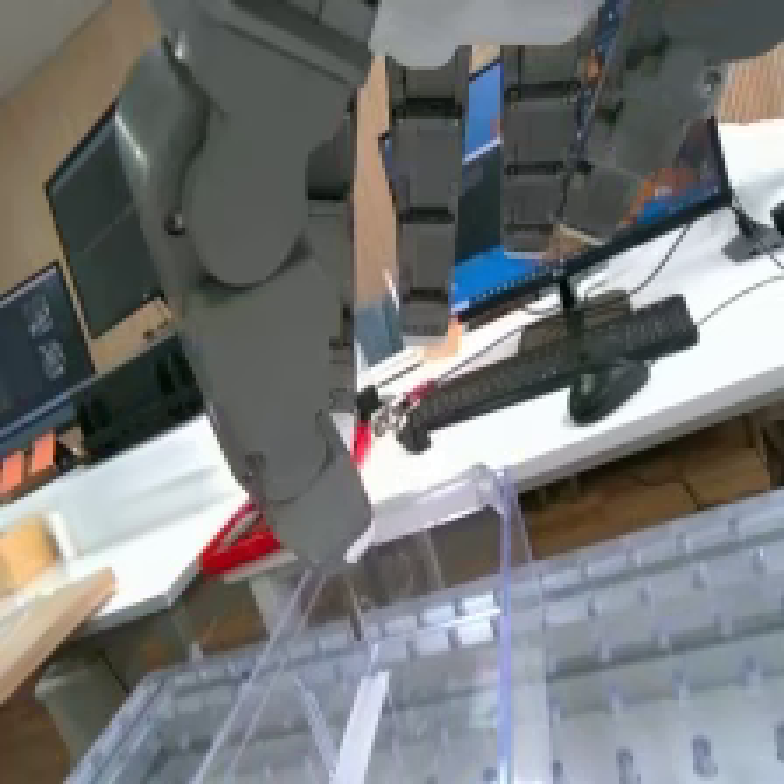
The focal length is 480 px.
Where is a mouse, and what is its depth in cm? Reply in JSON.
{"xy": [596, 393], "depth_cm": 55.6}
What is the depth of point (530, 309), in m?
1.12
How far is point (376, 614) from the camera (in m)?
0.28
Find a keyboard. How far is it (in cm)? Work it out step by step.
Pixel: (666, 327)
Edge pixels: (399, 430), (686, 318)
Apparent size = sqrt((686 - 399)^2 + (430 - 318)^2) = 308 px
Real size ≈ 42.4 cm
Depth = focal length * real size / apparent size = 480 * 42.4 / 308 = 66.1 cm
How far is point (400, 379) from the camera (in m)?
1.23
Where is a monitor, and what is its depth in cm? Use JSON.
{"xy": [113, 271], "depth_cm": 117.8}
